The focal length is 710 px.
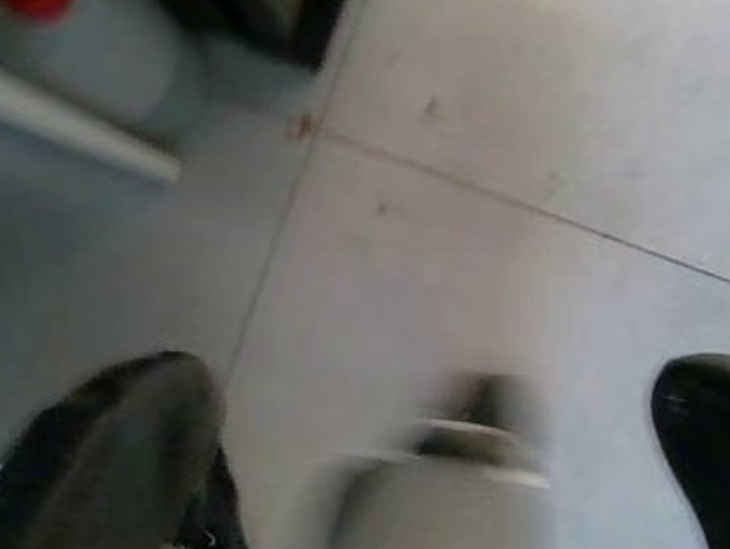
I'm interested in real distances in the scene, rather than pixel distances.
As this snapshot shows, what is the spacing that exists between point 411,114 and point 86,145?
0.900 feet

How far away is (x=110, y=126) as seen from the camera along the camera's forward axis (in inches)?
22.87

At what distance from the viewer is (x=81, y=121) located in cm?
52.7

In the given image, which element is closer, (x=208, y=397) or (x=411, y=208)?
(x=208, y=397)

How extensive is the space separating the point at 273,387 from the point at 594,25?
427mm

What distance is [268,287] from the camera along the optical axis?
2.101 ft

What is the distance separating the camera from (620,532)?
0.606 m

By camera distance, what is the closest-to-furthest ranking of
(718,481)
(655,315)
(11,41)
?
1. (718,481)
2. (11,41)
3. (655,315)

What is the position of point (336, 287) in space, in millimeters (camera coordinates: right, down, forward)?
(-26, 12, 627)

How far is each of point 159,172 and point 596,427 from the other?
446 mm

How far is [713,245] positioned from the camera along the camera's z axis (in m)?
0.615

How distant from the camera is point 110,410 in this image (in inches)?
2.98

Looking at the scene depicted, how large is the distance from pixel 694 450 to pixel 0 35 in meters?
0.476

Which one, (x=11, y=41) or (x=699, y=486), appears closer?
(x=699, y=486)

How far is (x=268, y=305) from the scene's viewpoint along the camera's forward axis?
2.093 ft

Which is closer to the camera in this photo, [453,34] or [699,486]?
[699,486]

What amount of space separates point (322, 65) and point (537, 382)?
1.101 feet

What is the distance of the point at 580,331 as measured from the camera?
1.962 feet

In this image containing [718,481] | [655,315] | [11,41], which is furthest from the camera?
[655,315]

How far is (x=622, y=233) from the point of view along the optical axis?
0.616 metres

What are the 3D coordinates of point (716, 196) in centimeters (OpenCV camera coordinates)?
(30.7, -6.8, 61.4)

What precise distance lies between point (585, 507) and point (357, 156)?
36.6 cm

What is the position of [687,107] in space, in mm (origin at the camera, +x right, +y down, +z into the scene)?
(281, -145, 616)
